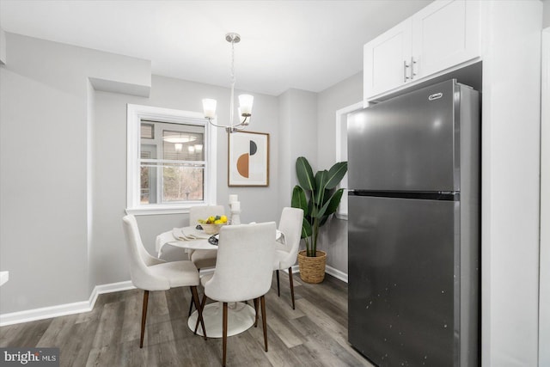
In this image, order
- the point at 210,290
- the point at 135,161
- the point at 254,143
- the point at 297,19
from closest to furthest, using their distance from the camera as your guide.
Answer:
the point at 210,290, the point at 297,19, the point at 135,161, the point at 254,143

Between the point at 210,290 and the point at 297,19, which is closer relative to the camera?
the point at 210,290

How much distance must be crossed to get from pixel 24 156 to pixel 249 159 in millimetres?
2353

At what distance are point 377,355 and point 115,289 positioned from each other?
2858mm

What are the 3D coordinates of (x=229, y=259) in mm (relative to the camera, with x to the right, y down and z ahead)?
(-293, 492, 1767)

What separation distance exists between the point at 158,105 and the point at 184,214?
138 centimetres

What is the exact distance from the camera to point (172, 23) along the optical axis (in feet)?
7.39

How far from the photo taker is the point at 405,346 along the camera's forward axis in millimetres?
1620

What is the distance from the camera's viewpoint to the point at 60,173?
8.41 feet

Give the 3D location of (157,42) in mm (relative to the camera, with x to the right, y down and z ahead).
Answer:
(-1104, -1326, 2557)

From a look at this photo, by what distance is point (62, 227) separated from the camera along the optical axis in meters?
2.58

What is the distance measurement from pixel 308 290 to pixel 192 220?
159 cm

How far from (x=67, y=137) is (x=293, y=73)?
96.8 inches

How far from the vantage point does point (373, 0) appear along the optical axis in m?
1.96

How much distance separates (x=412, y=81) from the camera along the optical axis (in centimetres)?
179

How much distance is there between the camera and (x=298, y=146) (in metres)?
3.81

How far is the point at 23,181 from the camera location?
244 cm

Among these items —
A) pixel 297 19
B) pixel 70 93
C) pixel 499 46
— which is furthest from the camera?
pixel 70 93

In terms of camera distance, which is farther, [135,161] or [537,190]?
[135,161]

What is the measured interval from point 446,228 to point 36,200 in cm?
326

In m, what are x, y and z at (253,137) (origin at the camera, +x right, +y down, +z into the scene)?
(-0.30, -0.66, 3.86)

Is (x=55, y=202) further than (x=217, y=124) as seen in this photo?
No

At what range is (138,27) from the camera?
7.61 ft
